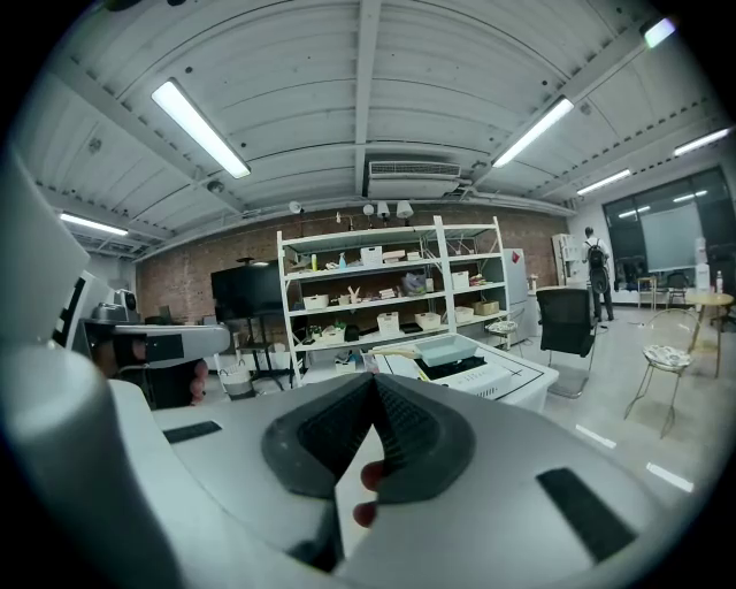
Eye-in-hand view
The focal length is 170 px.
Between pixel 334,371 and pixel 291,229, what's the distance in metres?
About 2.35 metres, straight-line.
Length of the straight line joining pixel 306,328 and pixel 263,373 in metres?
About 1.04 metres.
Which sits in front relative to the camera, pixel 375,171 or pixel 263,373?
Going with pixel 375,171.
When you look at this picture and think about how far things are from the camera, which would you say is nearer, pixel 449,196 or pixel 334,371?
Pixel 334,371 is the nearer one.
